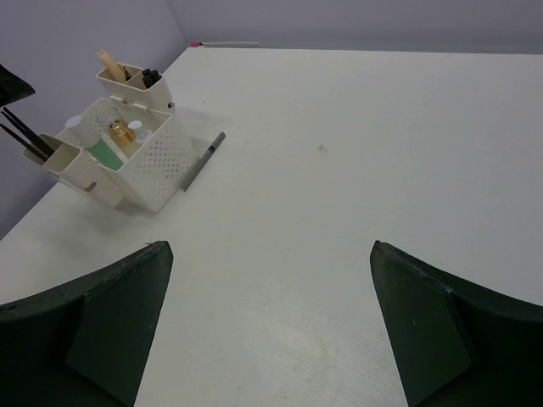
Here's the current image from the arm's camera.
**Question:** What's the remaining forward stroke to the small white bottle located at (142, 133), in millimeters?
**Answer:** 308 millimeters.

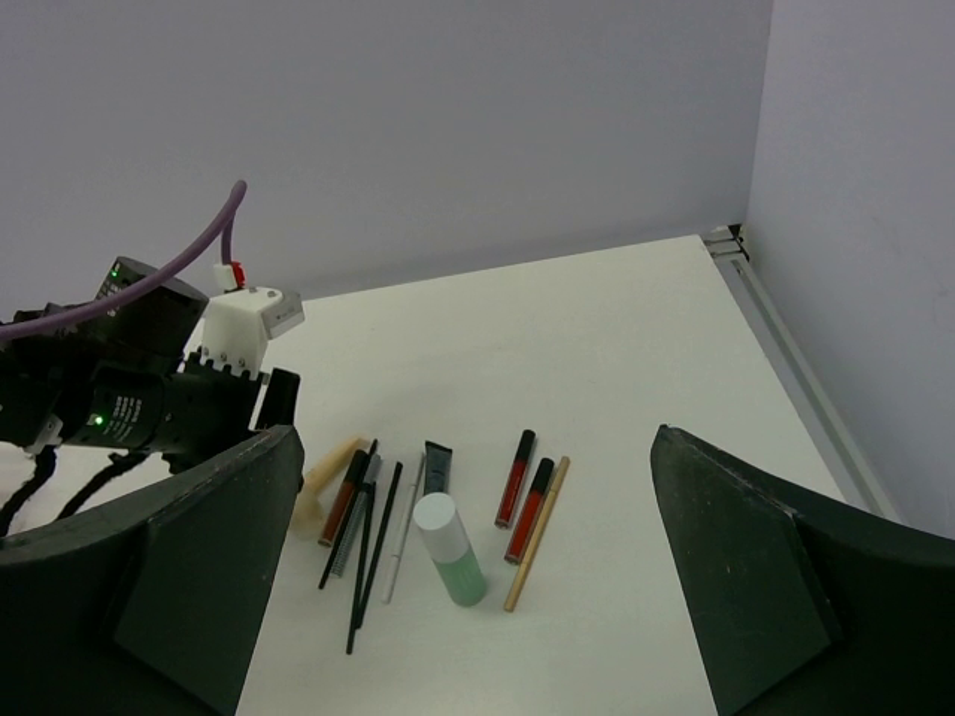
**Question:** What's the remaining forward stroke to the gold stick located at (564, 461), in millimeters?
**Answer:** 201 millimeters.

